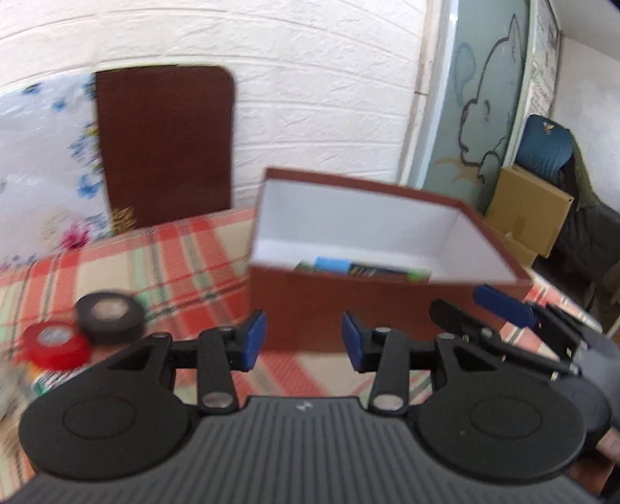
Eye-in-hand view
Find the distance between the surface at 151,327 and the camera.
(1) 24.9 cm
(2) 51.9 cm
1
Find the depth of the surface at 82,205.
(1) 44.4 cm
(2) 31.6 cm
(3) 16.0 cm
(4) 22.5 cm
2
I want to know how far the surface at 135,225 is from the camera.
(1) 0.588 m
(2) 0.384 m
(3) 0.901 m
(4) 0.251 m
2
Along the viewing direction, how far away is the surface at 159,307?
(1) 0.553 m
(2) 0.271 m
2
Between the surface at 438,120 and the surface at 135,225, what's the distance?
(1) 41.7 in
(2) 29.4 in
2
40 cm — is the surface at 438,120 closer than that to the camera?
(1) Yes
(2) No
2
